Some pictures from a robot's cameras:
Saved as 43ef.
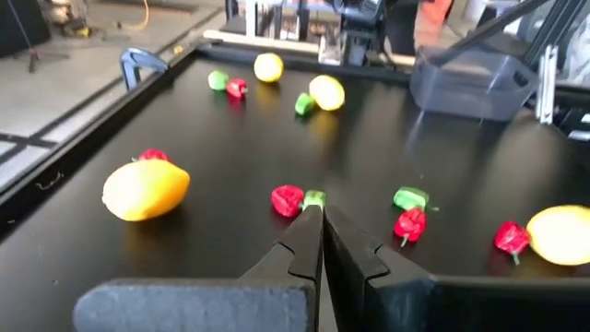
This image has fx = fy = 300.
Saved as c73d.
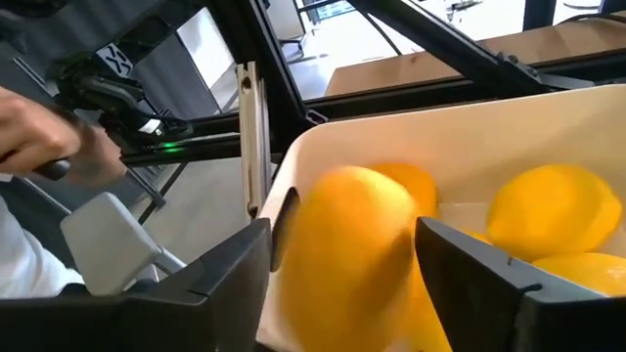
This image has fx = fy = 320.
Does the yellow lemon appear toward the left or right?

Right

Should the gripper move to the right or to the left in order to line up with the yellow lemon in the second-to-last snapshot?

Left

